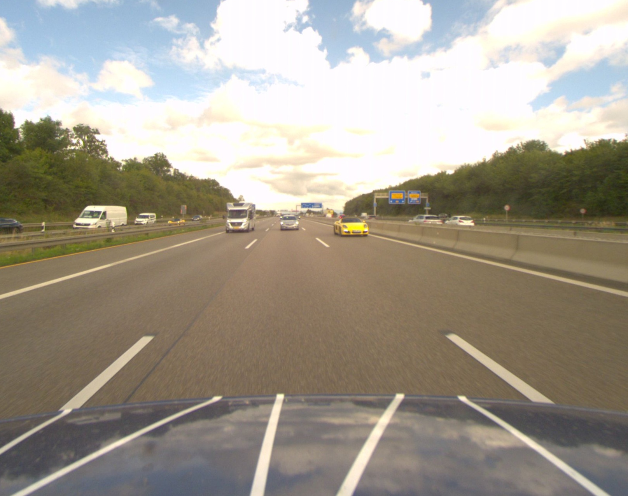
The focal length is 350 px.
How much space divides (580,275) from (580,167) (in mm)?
67219

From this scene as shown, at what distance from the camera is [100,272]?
10.3 m

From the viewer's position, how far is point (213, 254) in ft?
48.3

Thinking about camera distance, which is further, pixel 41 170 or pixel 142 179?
pixel 142 179

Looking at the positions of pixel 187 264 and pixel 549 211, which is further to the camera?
pixel 549 211

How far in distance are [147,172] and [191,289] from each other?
76.7m

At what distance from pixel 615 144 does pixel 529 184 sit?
13786mm

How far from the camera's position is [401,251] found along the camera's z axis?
1496 centimetres

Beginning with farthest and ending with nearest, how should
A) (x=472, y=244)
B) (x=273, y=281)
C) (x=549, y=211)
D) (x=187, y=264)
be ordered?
(x=549, y=211), (x=472, y=244), (x=187, y=264), (x=273, y=281)

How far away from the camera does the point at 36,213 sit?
3455 cm

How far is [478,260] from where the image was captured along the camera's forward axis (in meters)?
12.3

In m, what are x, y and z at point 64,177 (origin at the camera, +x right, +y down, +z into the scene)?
(-32.38, -9.08, 42.03)

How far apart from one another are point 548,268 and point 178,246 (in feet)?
52.1

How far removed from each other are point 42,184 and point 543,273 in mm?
45364

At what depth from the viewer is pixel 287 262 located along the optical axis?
40.3ft

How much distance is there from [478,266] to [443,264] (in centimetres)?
99

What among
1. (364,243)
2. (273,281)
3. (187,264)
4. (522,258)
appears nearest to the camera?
(273,281)

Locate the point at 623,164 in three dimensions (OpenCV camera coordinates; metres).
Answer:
(45.15, -12.58, 56.15)

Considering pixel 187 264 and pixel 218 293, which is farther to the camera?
pixel 187 264

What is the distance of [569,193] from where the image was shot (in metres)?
68.9

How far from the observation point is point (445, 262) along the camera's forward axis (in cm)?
1187

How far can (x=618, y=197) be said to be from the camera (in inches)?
2189

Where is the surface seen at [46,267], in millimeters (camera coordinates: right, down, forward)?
(-9319, 682, 11502)
